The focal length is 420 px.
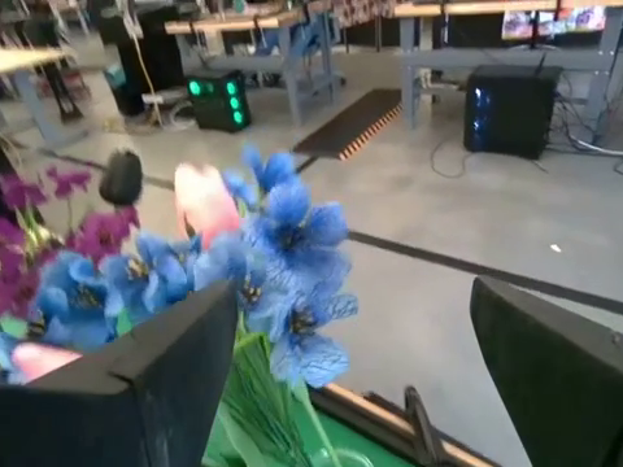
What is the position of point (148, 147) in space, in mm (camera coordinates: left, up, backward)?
(1333, 707, -3425)

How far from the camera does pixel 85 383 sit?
5.8 centimetres

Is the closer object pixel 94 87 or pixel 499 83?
pixel 499 83

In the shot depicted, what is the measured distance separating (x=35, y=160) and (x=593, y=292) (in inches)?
158.22

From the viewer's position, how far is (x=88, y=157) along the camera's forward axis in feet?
11.254

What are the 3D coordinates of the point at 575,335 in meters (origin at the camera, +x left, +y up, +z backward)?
(-0.045, -0.017, -0.072)

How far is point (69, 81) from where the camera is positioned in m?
4.567

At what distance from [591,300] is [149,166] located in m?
2.825

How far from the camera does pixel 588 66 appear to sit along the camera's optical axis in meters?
2.346

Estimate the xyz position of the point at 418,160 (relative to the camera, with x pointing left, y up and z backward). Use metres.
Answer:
(-0.682, 0.468, -2.683)

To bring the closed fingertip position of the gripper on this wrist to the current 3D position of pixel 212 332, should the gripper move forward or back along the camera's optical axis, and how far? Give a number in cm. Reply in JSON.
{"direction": "back", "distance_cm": 2.3}

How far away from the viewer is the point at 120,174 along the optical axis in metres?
0.332

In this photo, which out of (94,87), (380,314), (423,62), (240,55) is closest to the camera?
(380,314)

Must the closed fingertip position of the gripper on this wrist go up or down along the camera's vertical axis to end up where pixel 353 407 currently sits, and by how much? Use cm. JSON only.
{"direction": "down", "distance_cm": 16.4}

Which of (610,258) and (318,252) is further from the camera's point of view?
(610,258)

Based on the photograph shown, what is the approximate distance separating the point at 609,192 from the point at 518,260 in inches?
30.01

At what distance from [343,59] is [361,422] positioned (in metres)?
4.117

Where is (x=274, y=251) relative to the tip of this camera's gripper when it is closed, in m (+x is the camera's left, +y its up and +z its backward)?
(0.028, 0.009, -0.097)

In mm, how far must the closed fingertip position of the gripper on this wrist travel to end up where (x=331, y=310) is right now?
105

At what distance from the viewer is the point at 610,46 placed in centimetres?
226.5

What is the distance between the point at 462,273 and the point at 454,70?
5.953ft

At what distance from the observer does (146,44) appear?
3.649 metres

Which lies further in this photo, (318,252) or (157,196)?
(157,196)

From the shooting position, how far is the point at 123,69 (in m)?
3.774

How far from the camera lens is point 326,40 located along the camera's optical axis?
3.445 m

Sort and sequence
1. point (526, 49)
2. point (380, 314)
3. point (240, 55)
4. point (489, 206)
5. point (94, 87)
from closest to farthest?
point (380, 314) → point (489, 206) → point (526, 49) → point (240, 55) → point (94, 87)

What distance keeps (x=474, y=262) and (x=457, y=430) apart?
79.0 centimetres
